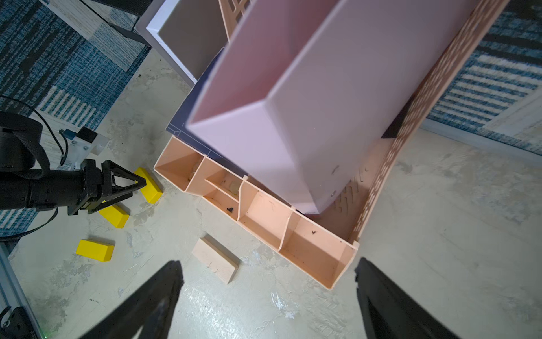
The Euclidean distance from the gripper fingertips to the pale wood block is 27.1 centimetres.
